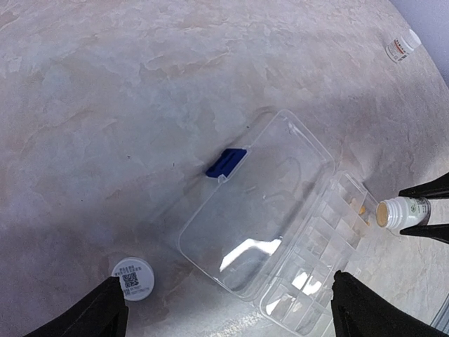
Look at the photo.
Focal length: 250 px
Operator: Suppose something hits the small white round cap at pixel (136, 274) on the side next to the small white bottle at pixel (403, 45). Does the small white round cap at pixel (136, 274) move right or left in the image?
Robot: left
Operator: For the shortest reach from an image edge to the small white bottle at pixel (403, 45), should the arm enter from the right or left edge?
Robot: right
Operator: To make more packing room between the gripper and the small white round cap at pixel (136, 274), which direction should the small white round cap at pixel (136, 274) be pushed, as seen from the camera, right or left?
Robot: left
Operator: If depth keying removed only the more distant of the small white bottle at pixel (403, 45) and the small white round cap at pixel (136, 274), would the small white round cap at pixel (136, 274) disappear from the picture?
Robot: no
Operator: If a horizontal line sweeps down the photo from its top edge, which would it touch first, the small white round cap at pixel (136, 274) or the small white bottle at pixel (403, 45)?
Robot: the small white bottle
